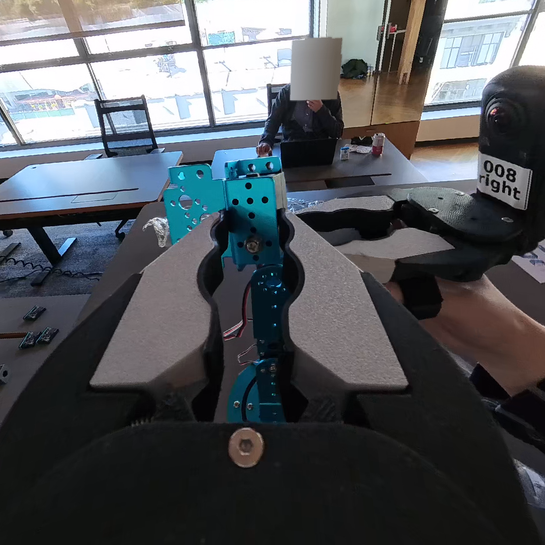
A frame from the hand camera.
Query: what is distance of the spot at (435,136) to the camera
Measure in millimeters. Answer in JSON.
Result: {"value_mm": 3326}
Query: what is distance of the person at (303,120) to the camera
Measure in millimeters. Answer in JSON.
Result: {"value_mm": 2121}
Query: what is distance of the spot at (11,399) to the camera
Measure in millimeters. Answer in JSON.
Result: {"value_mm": 786}
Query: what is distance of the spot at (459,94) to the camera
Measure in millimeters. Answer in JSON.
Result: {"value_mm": 3320}
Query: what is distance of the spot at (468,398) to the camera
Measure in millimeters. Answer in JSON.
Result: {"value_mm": 67}
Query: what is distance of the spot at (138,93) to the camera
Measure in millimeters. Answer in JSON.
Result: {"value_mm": 3109}
